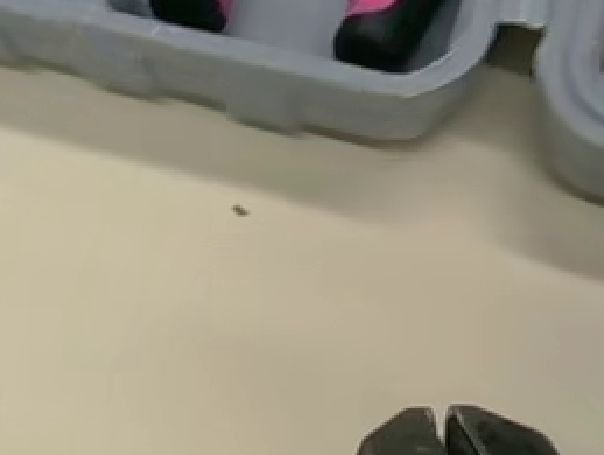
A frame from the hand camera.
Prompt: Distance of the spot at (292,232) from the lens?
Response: The depth is 15.2 cm.

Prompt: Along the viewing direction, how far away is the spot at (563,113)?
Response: Somewhere near 13.1 cm.

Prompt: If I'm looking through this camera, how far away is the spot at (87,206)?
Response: I'd say 15.9 cm.

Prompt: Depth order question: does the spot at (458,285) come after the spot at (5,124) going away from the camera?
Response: no

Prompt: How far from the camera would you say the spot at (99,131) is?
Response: 16.5 cm, roughly.

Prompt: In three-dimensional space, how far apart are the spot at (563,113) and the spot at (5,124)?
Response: My estimate is 9.6 cm.

